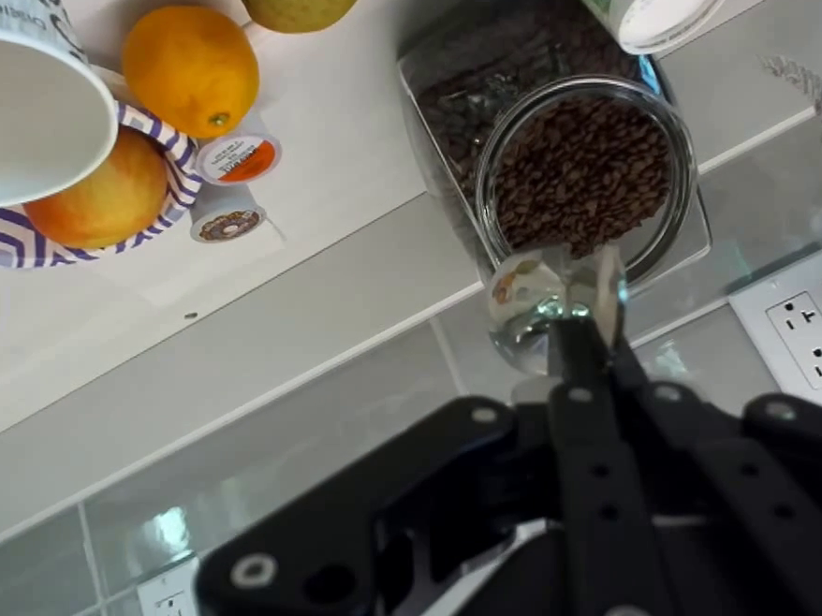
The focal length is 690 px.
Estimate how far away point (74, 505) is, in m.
0.637
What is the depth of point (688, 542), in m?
0.092
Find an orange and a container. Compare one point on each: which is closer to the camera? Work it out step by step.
Orange: pixel (191, 71), depth ≈ 32.5 cm
Container: pixel (632, 93), depth ≈ 36.0 cm
Depths: 32.5 < 36.0
Closer: orange
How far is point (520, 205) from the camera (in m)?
0.472
